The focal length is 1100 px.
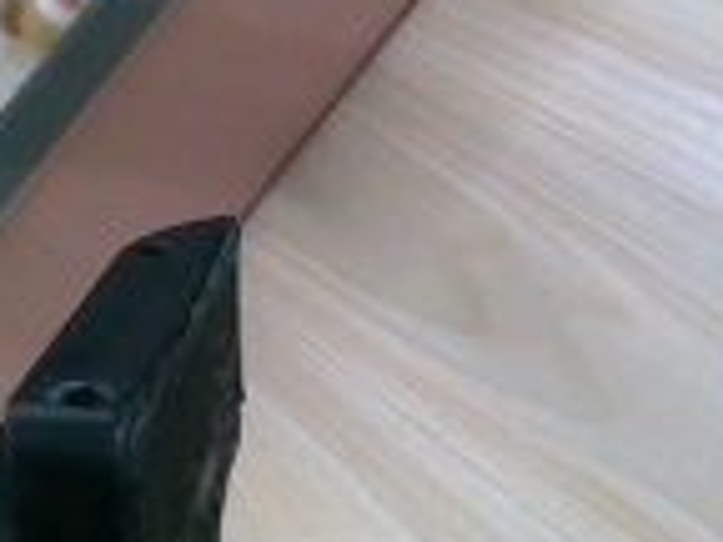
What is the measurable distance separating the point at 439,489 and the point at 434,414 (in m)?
0.019

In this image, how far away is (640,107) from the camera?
0.275 meters

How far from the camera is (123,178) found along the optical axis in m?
0.290

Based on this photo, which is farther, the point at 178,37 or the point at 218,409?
the point at 178,37

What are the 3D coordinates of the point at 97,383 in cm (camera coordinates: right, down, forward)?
(-1.7, 0.7, 7.1)

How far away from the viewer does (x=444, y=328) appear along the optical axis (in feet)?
0.917

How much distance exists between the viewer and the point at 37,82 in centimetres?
25.7

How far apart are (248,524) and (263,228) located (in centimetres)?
8.8

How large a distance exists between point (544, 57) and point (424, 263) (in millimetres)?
66

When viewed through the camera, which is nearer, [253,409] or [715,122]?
[715,122]

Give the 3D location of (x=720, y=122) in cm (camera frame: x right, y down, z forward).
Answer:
(8.7, -3.6, 26.0)

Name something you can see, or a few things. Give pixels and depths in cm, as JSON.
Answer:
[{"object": "tray", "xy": [97, 92], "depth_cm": 26.6}]

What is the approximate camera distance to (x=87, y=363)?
74 millimetres

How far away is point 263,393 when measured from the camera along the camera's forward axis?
0.303 metres

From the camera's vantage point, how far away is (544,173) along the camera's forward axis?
0.282 metres

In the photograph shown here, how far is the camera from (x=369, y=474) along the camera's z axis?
275mm

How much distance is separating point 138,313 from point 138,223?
22.6cm

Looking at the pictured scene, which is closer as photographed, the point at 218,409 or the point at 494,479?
the point at 218,409
